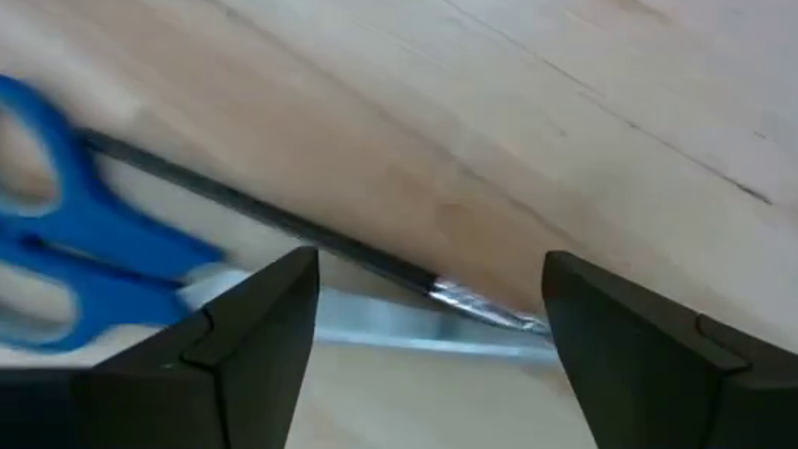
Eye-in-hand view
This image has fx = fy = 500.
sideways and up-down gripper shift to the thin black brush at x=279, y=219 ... 3.9 cm left, 0.1 cm up.
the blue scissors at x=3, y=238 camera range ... 14.2 cm.
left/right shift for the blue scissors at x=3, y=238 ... 12.1 cm left.
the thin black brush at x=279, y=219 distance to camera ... 13.1 cm.
